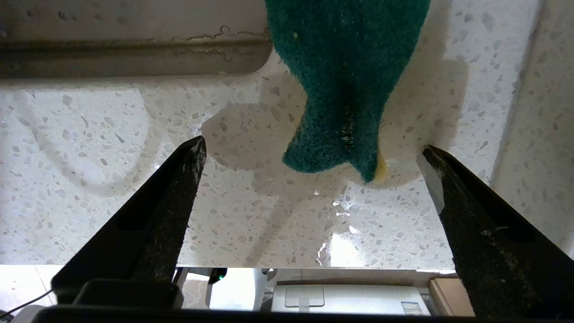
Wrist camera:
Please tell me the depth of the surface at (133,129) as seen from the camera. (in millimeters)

135 millimeters

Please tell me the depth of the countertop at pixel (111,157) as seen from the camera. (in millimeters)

142 millimeters

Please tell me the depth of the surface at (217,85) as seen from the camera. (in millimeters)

126 millimeters

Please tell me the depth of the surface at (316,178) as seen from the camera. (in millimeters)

141 millimeters

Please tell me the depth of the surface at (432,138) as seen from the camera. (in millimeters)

129 millimeters

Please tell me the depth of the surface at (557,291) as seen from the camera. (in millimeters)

63 millimeters

